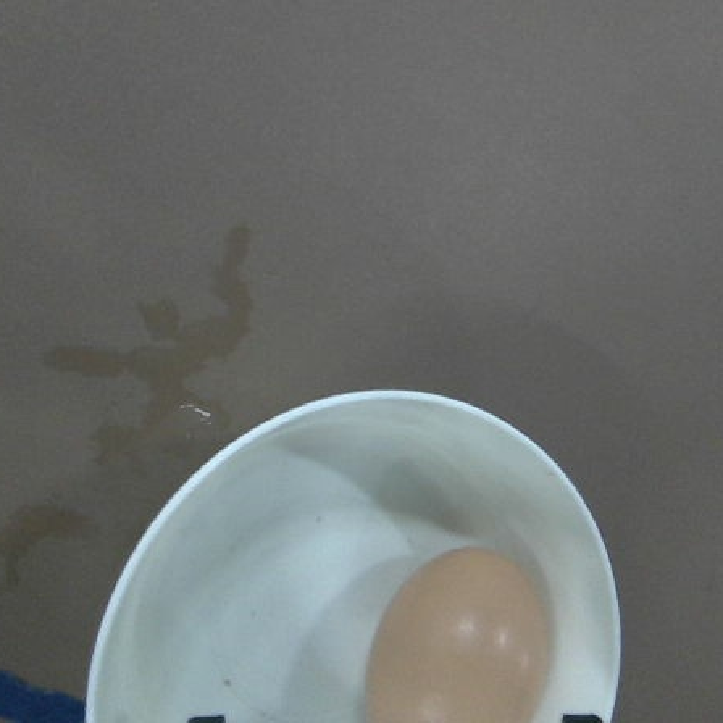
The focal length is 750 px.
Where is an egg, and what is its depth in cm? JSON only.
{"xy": [460, 651], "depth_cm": 17.9}
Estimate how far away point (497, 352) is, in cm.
22.2
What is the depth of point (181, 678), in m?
0.183
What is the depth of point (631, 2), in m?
0.240
